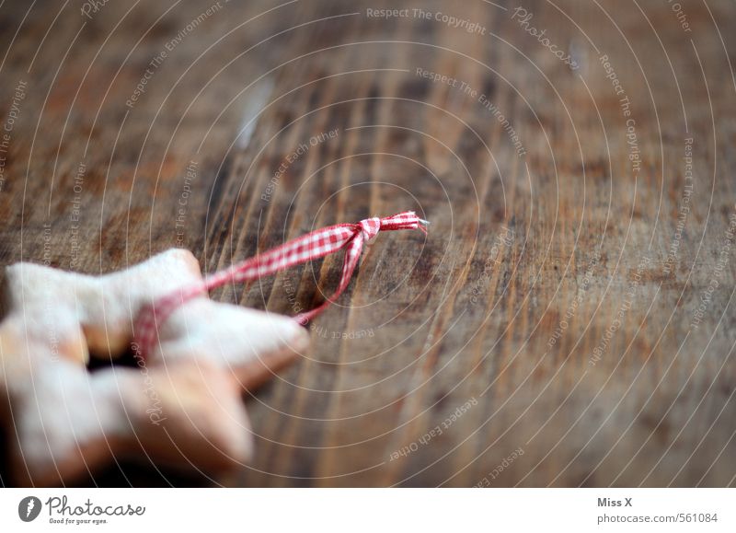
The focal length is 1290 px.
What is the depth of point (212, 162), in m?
0.35
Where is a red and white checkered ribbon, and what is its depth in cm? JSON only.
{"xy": [280, 263], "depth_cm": 32.0}
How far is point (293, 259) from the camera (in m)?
0.32
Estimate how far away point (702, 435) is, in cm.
29.3
